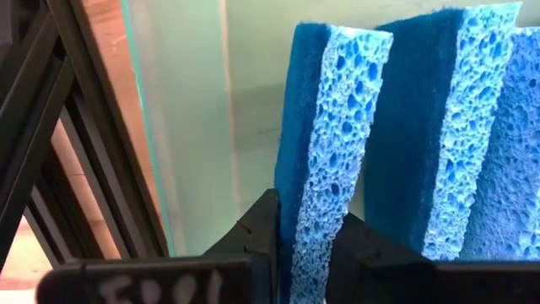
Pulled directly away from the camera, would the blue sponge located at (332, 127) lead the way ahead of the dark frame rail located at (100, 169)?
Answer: no
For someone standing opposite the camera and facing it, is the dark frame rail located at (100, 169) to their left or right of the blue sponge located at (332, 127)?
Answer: right
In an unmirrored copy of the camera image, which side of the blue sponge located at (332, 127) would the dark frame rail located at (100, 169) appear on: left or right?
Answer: left
